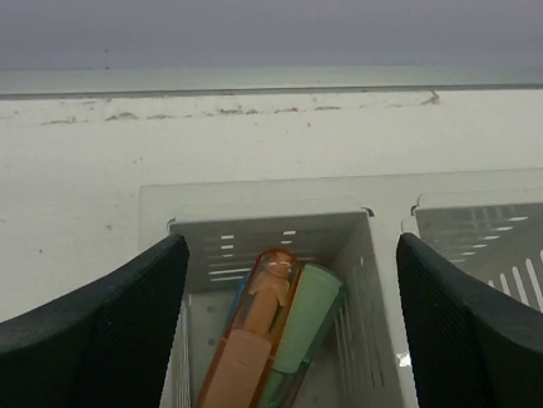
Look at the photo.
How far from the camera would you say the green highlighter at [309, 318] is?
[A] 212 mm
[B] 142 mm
[A]
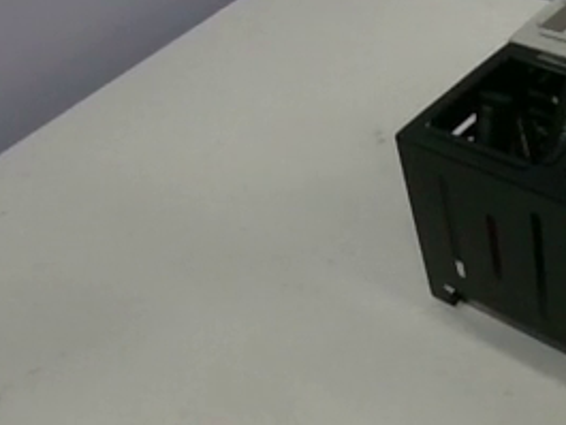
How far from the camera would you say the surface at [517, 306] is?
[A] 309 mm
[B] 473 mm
[B]
